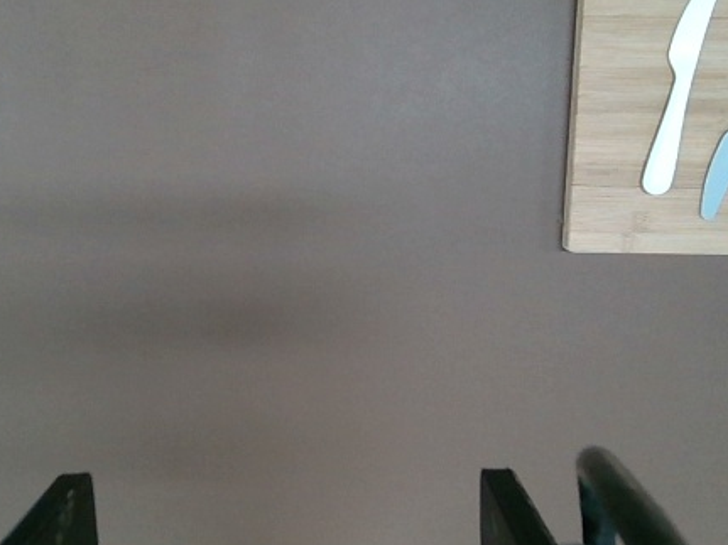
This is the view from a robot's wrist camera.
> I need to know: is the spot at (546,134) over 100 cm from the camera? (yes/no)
No.
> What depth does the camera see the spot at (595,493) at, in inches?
5.2 in.
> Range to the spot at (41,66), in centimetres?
52.0 cm.
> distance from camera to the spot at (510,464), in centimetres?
60.1 cm.
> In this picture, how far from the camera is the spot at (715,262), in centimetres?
56.1 cm.
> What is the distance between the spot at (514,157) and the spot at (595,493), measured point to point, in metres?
0.438 m.
